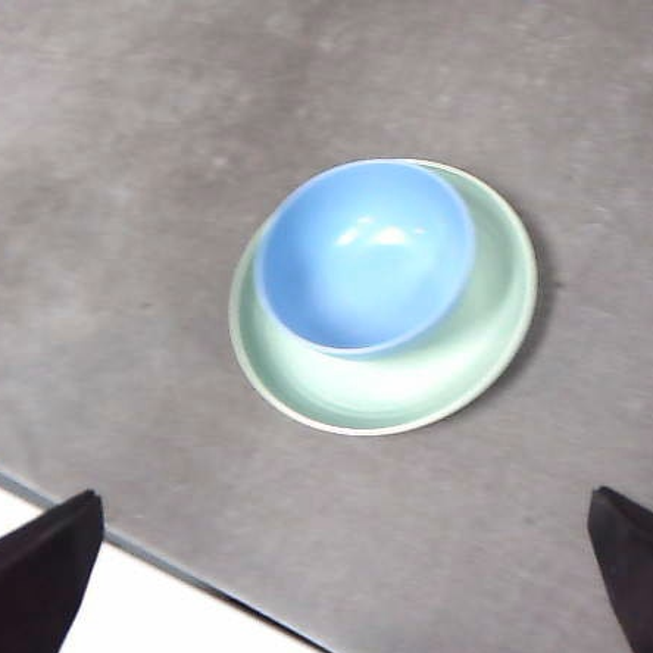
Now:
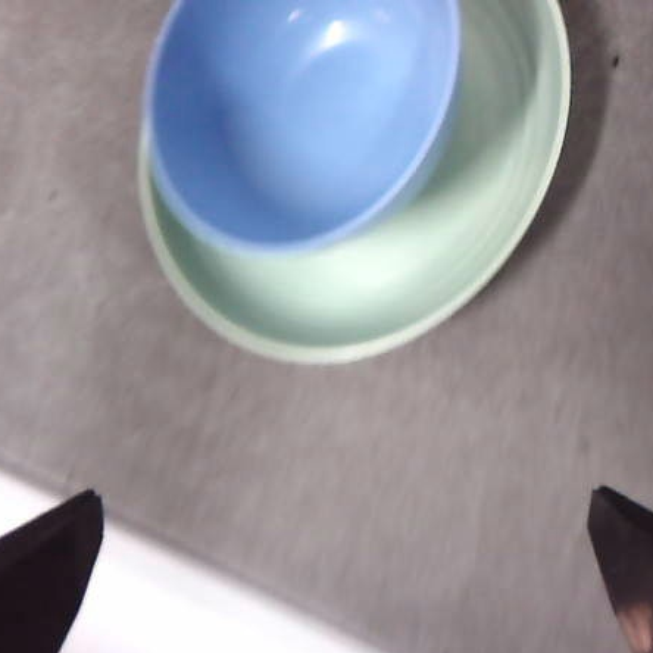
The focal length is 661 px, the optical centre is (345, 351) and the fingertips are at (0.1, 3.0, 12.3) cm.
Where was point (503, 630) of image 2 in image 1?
out of view
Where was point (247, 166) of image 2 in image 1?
[311, 303]
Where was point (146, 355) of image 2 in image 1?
[201, 427]
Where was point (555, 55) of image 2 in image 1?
[524, 273]
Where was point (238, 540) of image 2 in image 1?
[253, 575]
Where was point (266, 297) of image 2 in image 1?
[305, 389]
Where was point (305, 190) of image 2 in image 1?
[350, 324]
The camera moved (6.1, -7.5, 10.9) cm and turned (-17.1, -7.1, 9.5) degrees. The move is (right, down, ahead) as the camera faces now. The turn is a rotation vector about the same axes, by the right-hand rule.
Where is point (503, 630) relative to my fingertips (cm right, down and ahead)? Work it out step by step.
Match in image 1: out of view, so can't triangulate
Estimated depth ≈ 26.7 cm
Right of the camera = (x - centre x) · depth / focal length = (503 - 345) · 26.7 / 661 = 6.4 cm
Down from the camera = (y - centre y) · depth / focal length = (630 - 351) · 26.7 / 661 = 11.3 cm
From the fingertips = (right, down, depth) - fingertips = (6.4, 11.3, 26.7) - (0.1, 3.0, 12.3) = (6.3, 8.3, 14.4) cm
Between the fingers? no
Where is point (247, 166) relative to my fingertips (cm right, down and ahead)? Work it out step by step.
Match in image 1: (311, 303)
Lens distortion: small
Without the rotation = (311, 303) rotated by (17.1, 7.1, -9.5) degrees = (369, 94)
Shift in x = 369 - 247 = 122 px
Pixels from centre = 369 - 345 = 24 px
Depth = (focal length · move right - pixels from centre · move ahead) / shift = (661 · 6.1 - 24 · 10.9) / 122 = (4032.1 - 261.6) / 122 = 3770.5 / 122 = 30.9 cm
Right of the camera = (x - centre x) · depth / focal length = (247 - 345) · 30.9 / 661 = -4.6 cm
Down from the camera = (y - centre y) · depth / focal length = (166 - 351) · 30.9 / 661 = -8.6 cm
From the fingertips = (right, down, depth) - fingertips = (-4.6, -8.6, 30.9) - (0.1, 3.0, 12.3) = (-4.7, -11.6, 18.6) cm
Between the fingers? no
